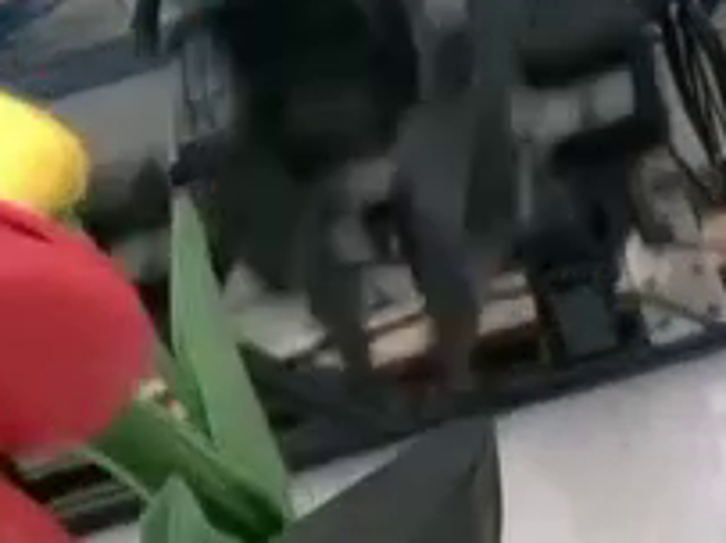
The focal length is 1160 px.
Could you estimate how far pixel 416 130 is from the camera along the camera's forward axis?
0.346 metres

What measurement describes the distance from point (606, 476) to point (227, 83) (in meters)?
0.337

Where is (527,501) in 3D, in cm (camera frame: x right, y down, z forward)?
(8.6, 12.0, 59.8)

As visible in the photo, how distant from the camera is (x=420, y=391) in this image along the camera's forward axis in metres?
0.702

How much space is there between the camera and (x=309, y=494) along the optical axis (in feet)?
2.229

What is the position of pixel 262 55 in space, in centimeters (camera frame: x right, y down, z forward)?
(-2.6, -6.1, 34.1)

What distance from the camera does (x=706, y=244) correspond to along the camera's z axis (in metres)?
0.737

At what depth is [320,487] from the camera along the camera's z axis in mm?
683

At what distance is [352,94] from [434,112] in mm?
24

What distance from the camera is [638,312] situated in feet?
2.230

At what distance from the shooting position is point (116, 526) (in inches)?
28.61

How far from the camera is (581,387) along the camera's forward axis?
26.47 inches

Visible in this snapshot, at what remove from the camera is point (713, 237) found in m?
0.752

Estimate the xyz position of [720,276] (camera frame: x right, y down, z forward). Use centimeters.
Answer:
(22.3, 0.3, 69.7)
